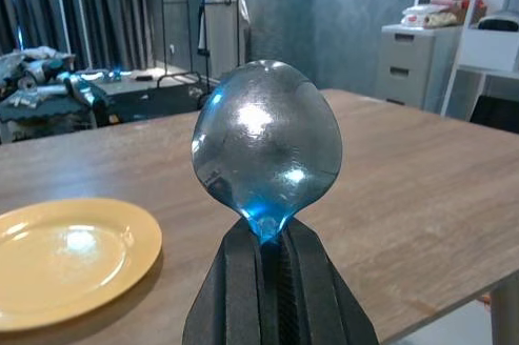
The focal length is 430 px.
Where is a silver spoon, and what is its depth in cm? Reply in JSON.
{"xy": [267, 142], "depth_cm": 11.0}
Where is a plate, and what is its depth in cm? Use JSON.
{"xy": [41, 261], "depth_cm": 40.9}
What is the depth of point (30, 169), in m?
0.649
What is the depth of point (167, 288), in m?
0.372
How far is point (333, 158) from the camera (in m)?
0.117
